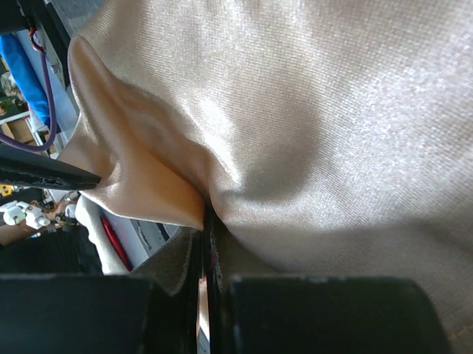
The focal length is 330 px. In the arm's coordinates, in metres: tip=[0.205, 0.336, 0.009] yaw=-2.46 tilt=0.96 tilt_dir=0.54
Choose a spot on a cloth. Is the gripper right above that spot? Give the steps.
Cloth: pixel (300, 101)
Where the gripper would land: (204, 215)
Error right in the picture ≈ 0.039 m
Error up in the picture ≈ 0.079 m
Picture right, in the arm's axes = (cos(yaw), sin(yaw)) = (cos(-2.46), sin(-2.46)) = (-0.777, -0.630)
Picture up, in the arm's axes = (-sin(yaw), cos(yaw)) = (0.630, -0.777)
Move = error right · picture right + error up · picture up = 0.039 · (-0.777, -0.630) + 0.079 · (0.630, -0.777) = (0.019, -0.086) m
Goal = tip + move = (0.205, 0.336) + (0.019, -0.086) = (0.224, 0.250) m
Distance to move = √(0.019² + (-0.086)²) = 0.088 m
Lined up (within 0.02 m)? 0.088 ≥ 0.02, so no
